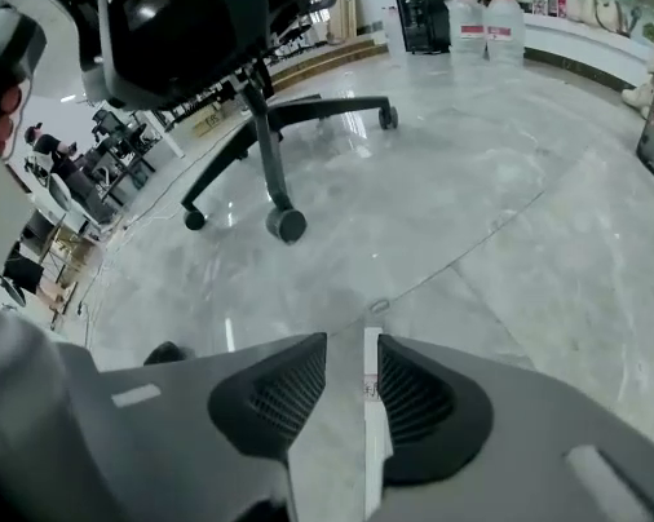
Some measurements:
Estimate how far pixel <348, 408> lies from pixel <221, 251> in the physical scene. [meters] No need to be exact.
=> 0.43m
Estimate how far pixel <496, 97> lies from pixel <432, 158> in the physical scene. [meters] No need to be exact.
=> 0.51m
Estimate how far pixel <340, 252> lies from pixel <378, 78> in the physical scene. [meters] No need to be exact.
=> 1.26m
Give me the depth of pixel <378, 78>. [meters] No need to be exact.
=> 0.87m
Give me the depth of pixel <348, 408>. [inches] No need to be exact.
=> 8in
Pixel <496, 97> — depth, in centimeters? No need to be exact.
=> 39cm
